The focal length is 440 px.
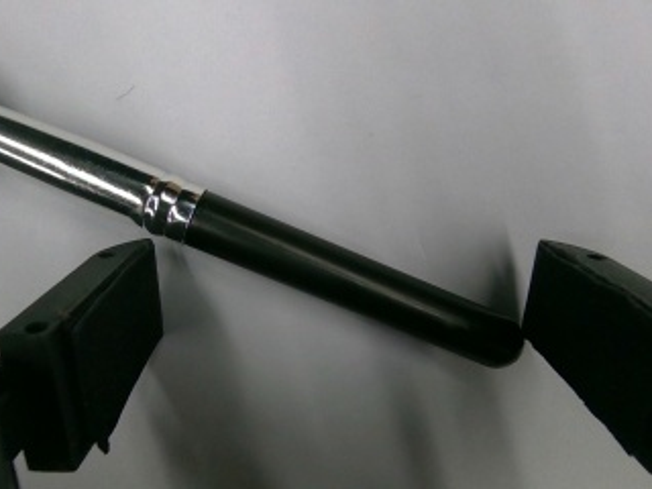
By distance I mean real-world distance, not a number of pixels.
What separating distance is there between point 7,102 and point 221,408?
81 millimetres

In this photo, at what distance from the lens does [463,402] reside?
0.105 metres

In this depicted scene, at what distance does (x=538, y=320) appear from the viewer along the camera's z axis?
0.087 metres

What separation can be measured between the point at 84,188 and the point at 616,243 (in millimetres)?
116

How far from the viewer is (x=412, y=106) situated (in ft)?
0.324

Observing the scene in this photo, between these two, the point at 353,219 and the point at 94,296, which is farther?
the point at 353,219

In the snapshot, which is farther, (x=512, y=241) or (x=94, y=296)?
(x=512, y=241)

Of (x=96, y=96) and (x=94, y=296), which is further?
(x=96, y=96)

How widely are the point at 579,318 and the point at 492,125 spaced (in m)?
0.047

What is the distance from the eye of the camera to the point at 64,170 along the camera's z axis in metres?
0.080

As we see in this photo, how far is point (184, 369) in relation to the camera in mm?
98

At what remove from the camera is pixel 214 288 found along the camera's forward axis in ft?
0.319

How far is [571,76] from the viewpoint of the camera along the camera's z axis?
10.2cm

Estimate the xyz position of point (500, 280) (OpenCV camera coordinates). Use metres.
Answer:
(0.040, 0.008, 0.104)

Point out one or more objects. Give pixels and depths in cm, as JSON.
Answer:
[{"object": "brush", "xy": [208, 245], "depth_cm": 8.6}]

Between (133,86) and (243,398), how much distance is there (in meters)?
0.073

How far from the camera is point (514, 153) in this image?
0.335ft

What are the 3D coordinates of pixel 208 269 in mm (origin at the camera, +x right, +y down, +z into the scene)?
(-26, 6, 97)
